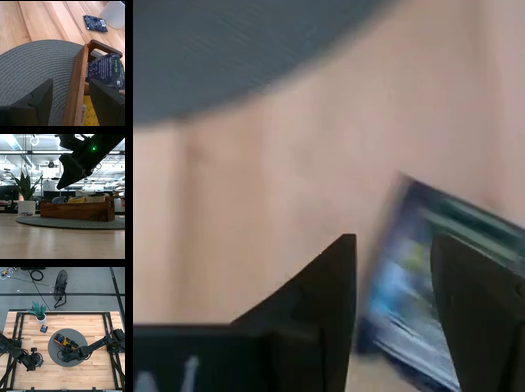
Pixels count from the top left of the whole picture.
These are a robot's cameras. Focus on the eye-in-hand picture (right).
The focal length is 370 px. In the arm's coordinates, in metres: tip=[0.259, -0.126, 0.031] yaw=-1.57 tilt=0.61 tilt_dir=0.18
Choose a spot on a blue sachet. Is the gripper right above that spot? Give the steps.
Blue sachet: at (404, 280)
Where the gripper would land: (399, 260)
Gap right in the picture ~ 0.002 m
Gap up in the picture ~ -0.007 m
Picture right, in the arm's axes = (cos(yaw), sin(yaw)) = (cos(-1.57), sin(-1.57)) = (0.001, -1.000)
Picture up, in the arm's axes = (-sin(yaw), cos(yaw)) = (1.000, 0.001)
Move = gap right * picture right + gap up * picture up = 0.002 * (0.001, -1.000) + (-0.007) * (1.000, 0.001) = (-0.007, -0.002) m
Target = tip + move = (0.259, -0.126) + (-0.007, -0.002) = (0.252, -0.128) m
Length of the move = sqrt((-0.007)**2 + (-0.002)**2) = 0.007 m
Lined up (within 0.02 m)? 0.007 < 0.02, so yes
